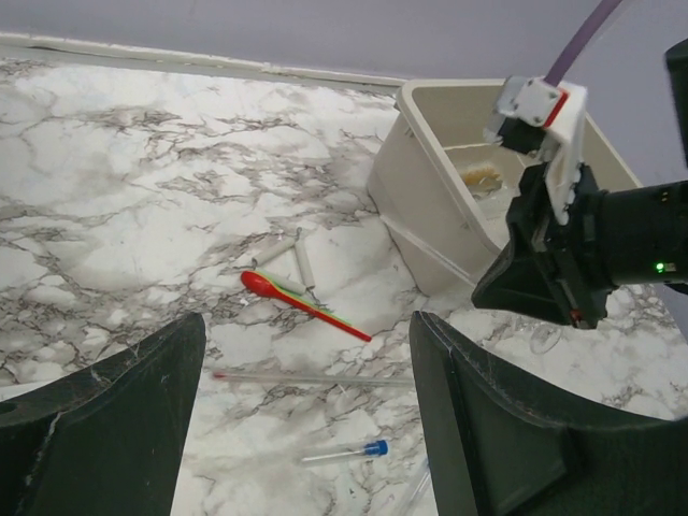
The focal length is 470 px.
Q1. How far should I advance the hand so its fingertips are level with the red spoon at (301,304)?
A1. It's 7.3 inches.

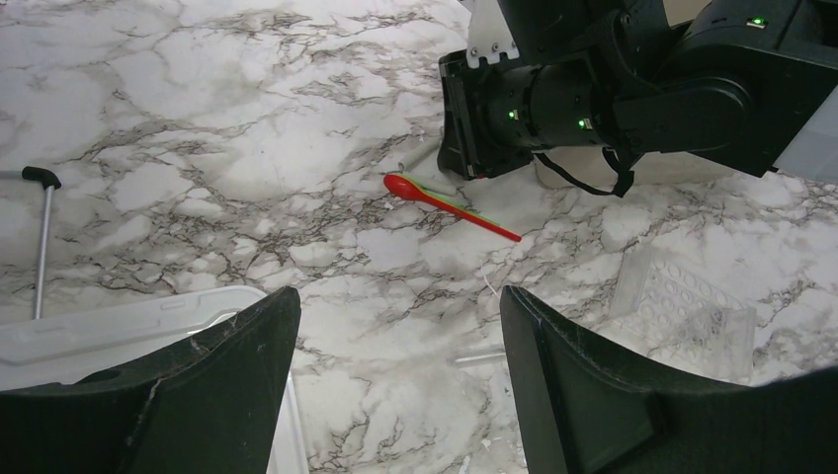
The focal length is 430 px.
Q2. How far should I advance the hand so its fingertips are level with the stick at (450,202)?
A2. It's 8.5 inches.

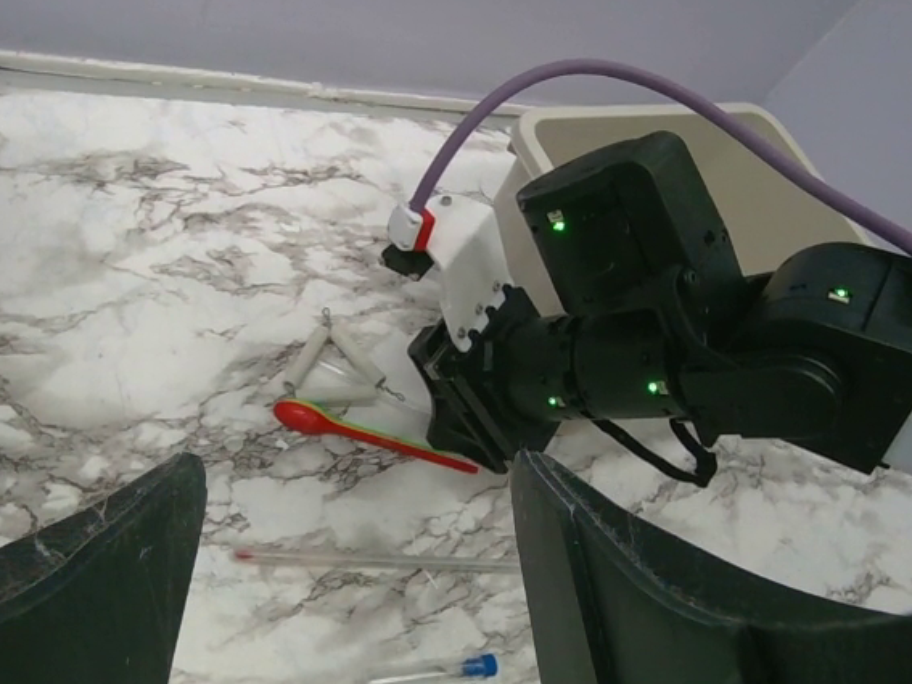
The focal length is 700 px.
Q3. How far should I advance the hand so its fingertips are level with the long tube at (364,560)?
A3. It's 4.3 inches.

